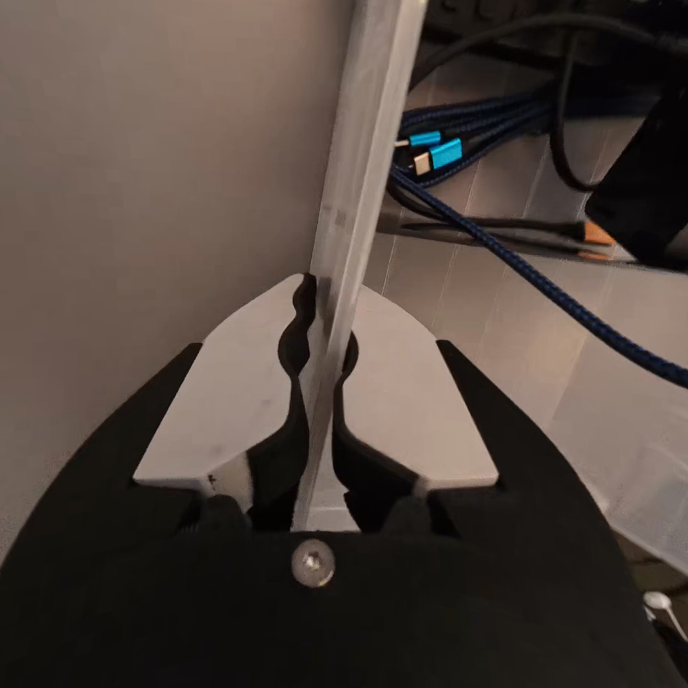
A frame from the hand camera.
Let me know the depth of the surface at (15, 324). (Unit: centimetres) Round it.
About 16 cm

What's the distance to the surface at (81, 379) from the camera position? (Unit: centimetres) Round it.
About 18 cm

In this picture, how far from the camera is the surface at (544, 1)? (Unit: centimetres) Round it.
About 12 cm

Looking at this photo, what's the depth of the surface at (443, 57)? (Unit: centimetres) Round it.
About 13 cm

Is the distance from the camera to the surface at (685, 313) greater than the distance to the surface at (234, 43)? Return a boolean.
True

